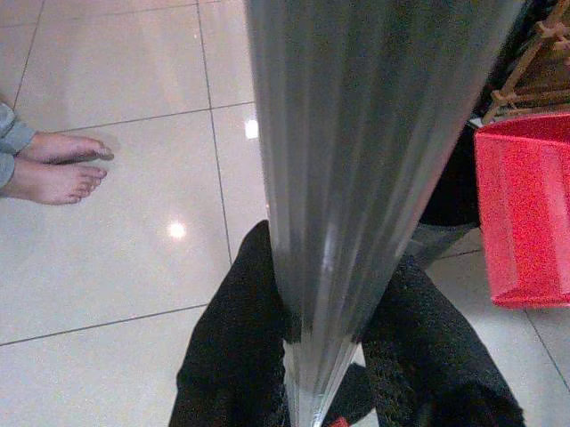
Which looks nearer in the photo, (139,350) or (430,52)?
(430,52)

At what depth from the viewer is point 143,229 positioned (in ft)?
2.758

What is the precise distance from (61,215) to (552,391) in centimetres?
110.1

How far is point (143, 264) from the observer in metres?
0.799

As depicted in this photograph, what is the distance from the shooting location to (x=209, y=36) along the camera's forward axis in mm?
1196

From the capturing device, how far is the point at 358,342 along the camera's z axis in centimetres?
8.3

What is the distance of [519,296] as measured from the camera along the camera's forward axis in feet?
1.667

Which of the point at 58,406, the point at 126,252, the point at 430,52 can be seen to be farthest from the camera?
the point at 126,252

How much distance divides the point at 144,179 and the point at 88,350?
41.0 cm

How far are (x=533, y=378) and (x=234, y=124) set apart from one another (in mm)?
887

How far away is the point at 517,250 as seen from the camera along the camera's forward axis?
53.1cm

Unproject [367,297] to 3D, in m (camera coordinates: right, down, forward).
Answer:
(0.014, 0.015, 0.064)

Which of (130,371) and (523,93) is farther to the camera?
(523,93)

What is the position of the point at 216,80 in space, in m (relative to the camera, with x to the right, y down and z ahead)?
(-0.216, -0.400, 1.090)

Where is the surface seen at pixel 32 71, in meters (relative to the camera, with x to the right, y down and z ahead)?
(-0.790, -0.438, 1.112)

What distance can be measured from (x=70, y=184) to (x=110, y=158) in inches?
4.74

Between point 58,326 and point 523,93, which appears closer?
point 58,326

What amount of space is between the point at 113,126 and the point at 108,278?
44.7cm

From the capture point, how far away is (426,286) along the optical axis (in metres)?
0.070

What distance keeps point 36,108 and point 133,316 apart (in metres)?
0.714

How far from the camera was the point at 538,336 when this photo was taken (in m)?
0.728

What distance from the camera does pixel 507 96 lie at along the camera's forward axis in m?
0.914

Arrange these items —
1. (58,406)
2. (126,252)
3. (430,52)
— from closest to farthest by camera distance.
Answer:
1. (430,52)
2. (58,406)
3. (126,252)
